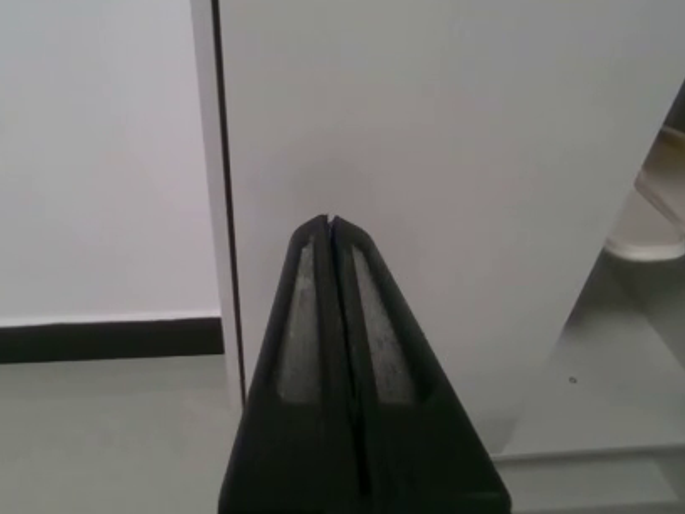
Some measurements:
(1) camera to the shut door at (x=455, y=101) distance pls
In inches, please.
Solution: approx. 10.9 in
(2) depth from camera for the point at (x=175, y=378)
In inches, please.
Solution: approx. 28.2 in
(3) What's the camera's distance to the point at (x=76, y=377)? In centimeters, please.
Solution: approx. 70.2 cm
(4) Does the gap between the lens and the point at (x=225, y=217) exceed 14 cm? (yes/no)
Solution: yes
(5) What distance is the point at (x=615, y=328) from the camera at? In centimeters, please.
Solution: approx. 68.3 cm
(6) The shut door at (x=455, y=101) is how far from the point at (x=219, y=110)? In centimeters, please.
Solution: approx. 11.5 cm
